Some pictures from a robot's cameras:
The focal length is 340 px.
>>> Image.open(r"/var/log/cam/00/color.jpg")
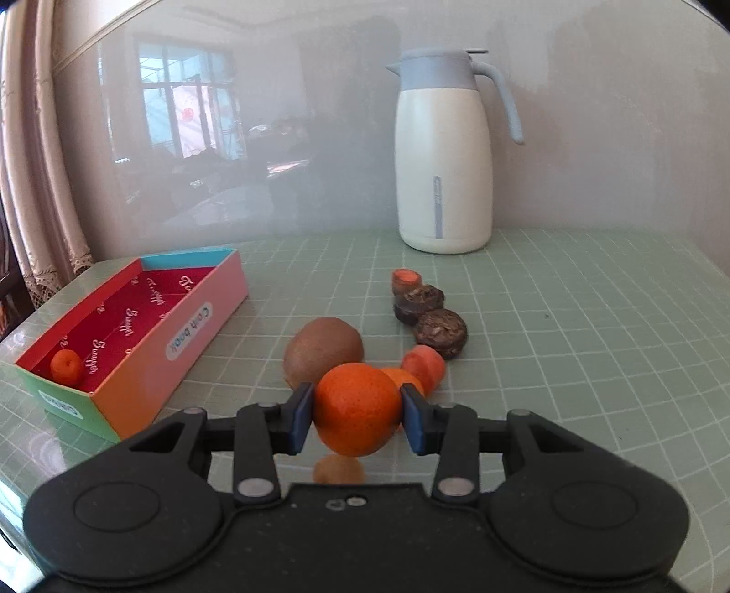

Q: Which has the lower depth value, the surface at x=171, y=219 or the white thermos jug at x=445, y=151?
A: Pretty sure it's the white thermos jug at x=445, y=151.
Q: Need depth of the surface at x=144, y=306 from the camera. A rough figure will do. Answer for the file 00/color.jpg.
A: Roughly 380 millimetres from the viewpoint.
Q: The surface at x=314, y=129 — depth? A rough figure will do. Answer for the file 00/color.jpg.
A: I'd estimate 472 millimetres.
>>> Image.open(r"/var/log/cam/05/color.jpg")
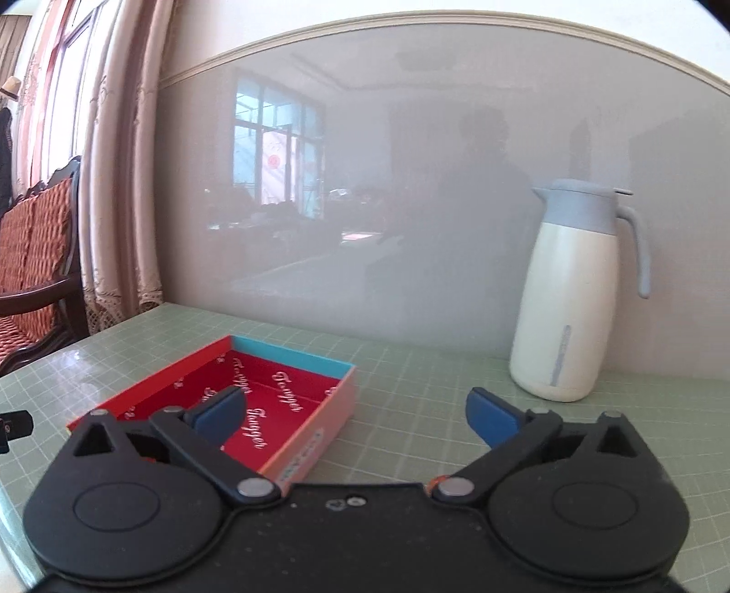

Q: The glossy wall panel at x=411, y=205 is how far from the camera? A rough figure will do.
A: Around 485 millimetres.
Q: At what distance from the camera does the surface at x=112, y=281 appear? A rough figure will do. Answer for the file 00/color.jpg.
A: 335 millimetres, roughly.
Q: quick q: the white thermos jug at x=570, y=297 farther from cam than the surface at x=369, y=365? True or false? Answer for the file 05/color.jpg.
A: false
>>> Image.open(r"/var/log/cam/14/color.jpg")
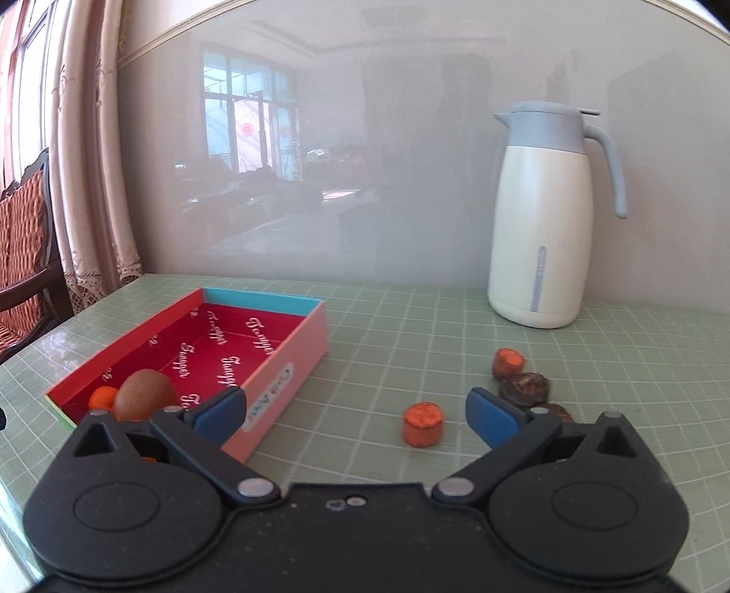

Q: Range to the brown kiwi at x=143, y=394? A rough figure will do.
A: Approximately 220 millimetres.
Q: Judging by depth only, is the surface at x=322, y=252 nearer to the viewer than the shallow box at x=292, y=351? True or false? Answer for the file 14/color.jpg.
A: false
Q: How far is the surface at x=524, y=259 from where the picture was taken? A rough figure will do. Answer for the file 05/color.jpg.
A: Roughly 444 millimetres from the viewpoint.
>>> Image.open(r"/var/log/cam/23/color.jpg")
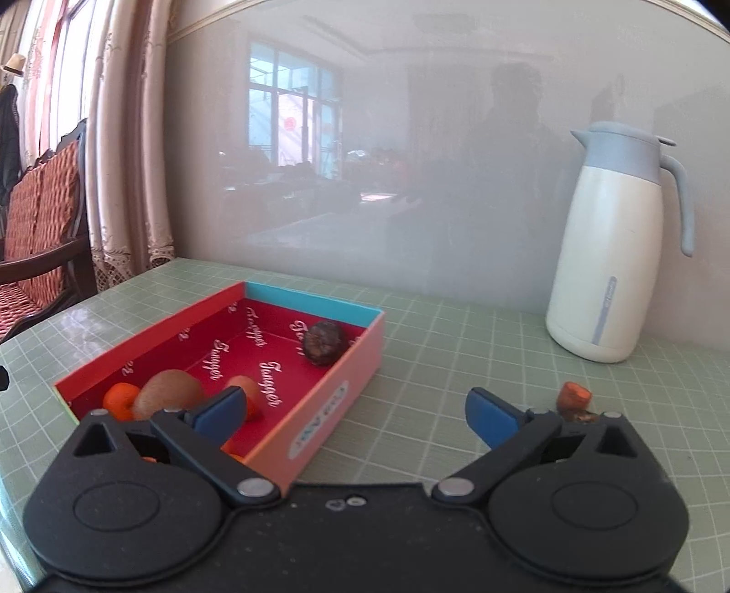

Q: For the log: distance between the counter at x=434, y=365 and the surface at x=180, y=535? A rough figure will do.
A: That's roughly 299 millimetres.
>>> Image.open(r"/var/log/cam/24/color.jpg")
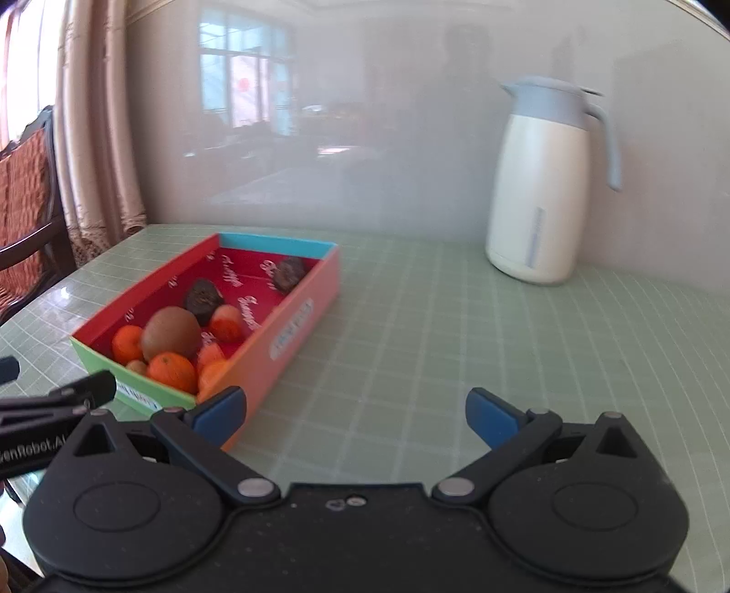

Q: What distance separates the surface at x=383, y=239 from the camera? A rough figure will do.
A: About 508 millimetres.
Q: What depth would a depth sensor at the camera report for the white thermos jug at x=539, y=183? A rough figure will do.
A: Roughly 335 millimetres.
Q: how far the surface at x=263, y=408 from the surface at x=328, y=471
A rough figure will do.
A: I'd say 73 millimetres.
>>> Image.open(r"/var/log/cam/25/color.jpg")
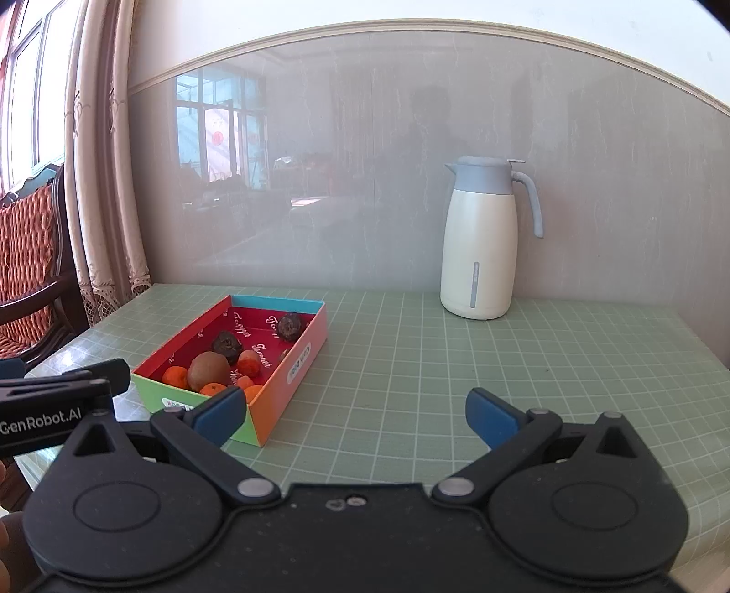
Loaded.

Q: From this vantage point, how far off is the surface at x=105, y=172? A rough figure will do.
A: Estimated at 607 millimetres.
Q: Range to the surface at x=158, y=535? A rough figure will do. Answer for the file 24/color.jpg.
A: Close to 38 millimetres.
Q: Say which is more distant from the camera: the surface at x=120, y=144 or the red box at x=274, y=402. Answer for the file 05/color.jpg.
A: The surface at x=120, y=144 is farther.
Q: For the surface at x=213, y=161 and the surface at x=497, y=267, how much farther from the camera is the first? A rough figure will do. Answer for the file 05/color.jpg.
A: It's 125 millimetres farther away.
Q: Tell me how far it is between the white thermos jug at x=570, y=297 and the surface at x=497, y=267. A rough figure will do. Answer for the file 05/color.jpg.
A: It comes to 152 millimetres.
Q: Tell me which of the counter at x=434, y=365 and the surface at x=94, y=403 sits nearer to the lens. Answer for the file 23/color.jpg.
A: The surface at x=94, y=403 is closer to the camera.
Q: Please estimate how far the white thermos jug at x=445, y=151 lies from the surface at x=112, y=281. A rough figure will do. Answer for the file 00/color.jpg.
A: 425 millimetres
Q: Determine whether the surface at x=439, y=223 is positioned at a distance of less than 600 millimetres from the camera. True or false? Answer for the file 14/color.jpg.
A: true
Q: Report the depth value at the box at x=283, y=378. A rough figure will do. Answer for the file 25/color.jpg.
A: Maybe 349 millimetres.
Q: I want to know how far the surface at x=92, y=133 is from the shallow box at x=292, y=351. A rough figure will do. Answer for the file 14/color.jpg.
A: ~705 millimetres
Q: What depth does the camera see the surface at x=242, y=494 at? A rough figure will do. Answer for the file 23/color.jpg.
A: Depth: 53 millimetres.
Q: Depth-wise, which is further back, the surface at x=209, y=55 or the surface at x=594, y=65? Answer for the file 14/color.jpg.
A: The surface at x=209, y=55 is the more distant one.
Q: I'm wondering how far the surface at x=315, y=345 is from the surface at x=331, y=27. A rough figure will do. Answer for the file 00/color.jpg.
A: Straight line: 478 millimetres.
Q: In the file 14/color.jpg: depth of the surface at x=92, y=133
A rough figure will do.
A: It's about 492 millimetres away.
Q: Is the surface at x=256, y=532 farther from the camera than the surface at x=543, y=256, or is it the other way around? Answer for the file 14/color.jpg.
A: The surface at x=543, y=256 is the farther one.
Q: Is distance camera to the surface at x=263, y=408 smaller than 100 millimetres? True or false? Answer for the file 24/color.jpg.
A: false
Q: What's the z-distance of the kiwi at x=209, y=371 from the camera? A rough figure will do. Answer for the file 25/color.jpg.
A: 353 millimetres, roughly.
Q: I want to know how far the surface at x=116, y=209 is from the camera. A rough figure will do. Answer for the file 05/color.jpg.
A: About 581 millimetres from the camera.
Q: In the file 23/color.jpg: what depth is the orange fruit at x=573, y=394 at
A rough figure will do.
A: That's 228 millimetres.
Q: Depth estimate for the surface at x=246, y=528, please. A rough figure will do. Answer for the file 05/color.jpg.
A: The camera is 45 millimetres from the surface at x=246, y=528.
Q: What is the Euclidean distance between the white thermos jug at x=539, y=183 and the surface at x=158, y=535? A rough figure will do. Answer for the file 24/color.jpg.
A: Close to 425 millimetres.
